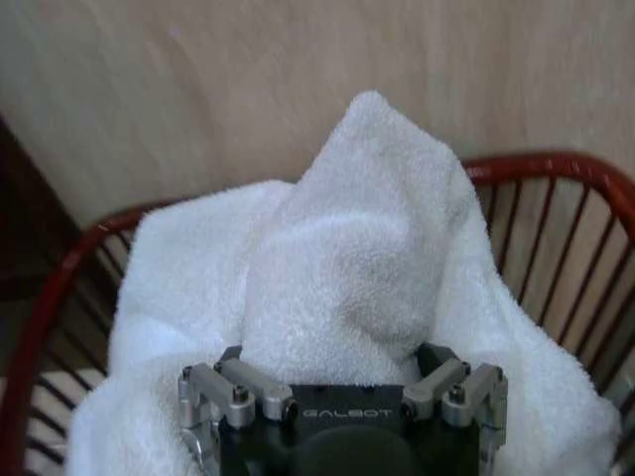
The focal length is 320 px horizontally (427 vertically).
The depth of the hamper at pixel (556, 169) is 22 centimetres.
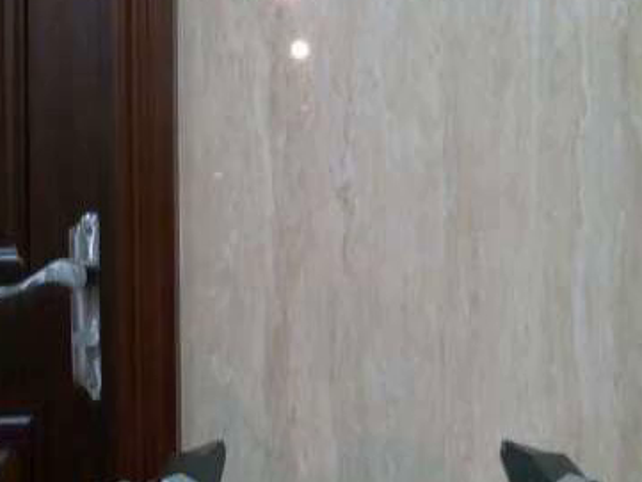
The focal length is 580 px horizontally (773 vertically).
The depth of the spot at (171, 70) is 51 centimetres.
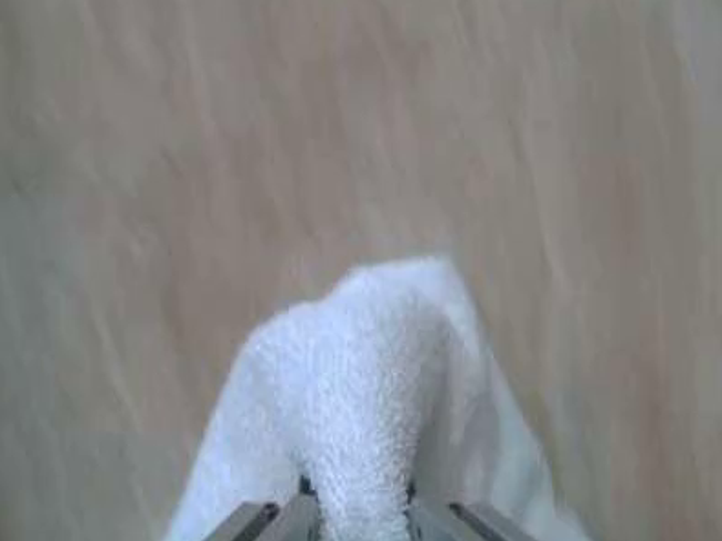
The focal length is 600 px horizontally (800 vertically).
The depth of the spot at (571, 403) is 29 centimetres.
